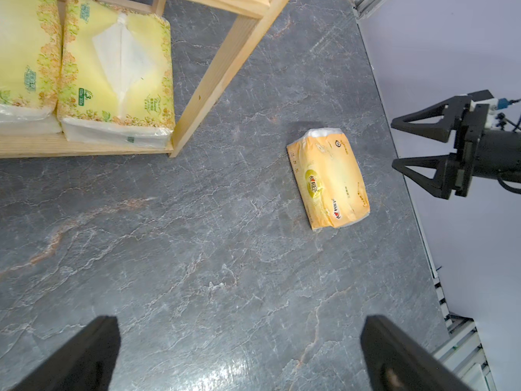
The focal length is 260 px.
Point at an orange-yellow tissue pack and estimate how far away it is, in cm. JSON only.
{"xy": [328, 176], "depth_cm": 36.4}
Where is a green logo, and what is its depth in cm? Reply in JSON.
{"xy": [30, 76], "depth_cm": 21.0}
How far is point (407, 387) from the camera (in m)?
0.07
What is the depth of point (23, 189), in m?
0.24
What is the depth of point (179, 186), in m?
0.31
